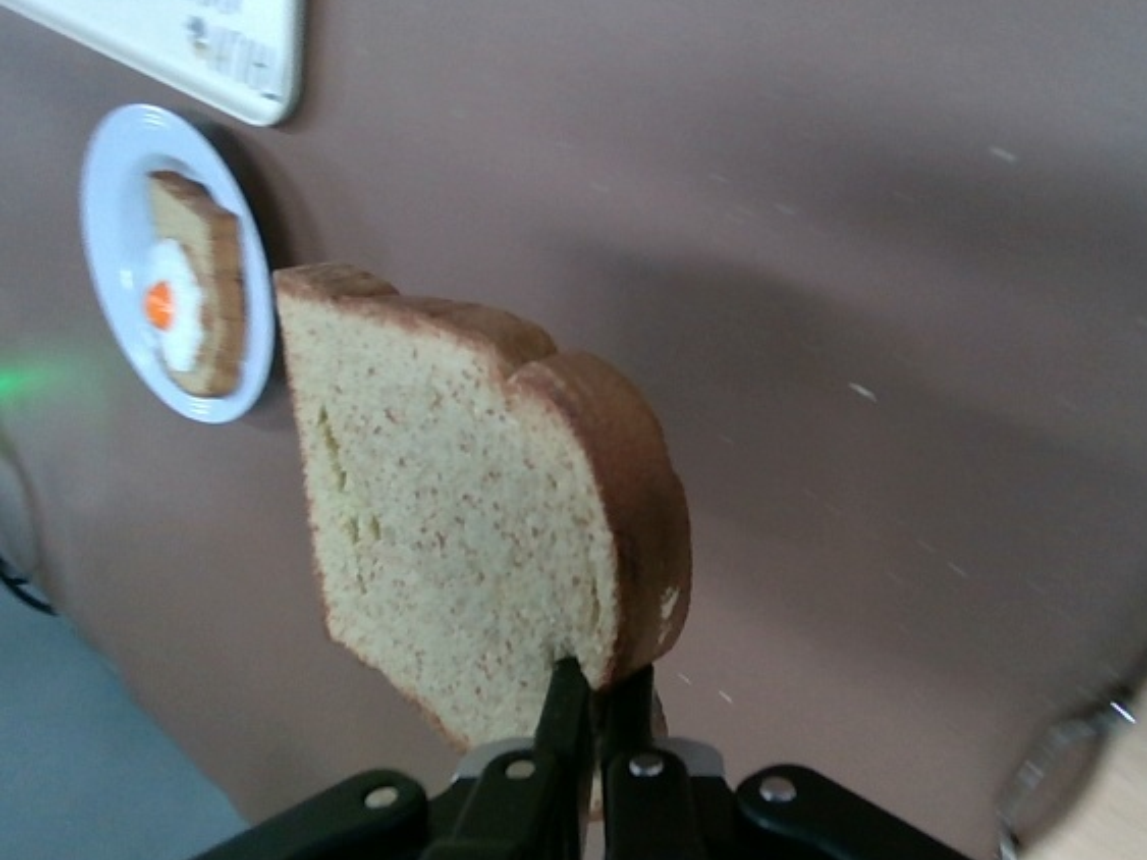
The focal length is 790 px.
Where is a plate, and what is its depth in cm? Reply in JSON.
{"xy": [143, 139], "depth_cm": 52.5}
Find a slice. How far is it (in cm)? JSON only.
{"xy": [500, 510], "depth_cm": 16.2}
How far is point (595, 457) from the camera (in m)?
0.138
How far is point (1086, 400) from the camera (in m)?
0.295
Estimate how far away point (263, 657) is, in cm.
70.3
